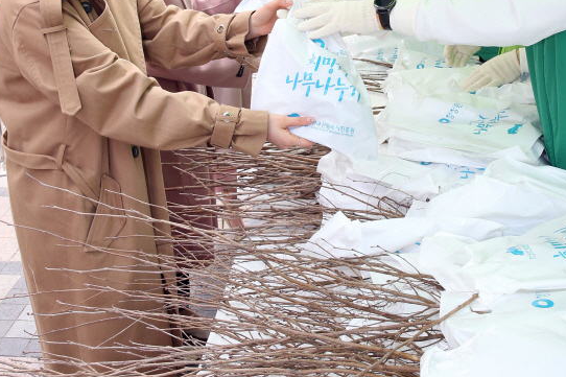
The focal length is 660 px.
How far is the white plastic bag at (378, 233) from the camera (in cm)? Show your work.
Edge pixels: (313, 234), (432, 234)
Real size ≈ 24.0 cm
Apparent size = 432 − 313 = 119 px
Depth = focal length × real size / apparent size = 660 × 24.0 / 119 = 133.1 cm
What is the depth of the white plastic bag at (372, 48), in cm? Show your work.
Edge pixels: (342, 39), (398, 48)
Real size ≈ 25.3 cm
Apparent size = √((398 − 342)² + (48 − 39)²) = 57 px
Depth = focal length × real size / apparent size = 660 × 25.3 / 57 = 292.9 cm
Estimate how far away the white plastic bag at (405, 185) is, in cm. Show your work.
Edge pixels: (317, 165), (473, 178)
Real size ≈ 37.4 cm
Apparent size = √((473 − 317)² + (178 − 165)²) = 157 px
Depth = focal length × real size / apparent size = 660 × 37.4 / 157 = 157.2 cm
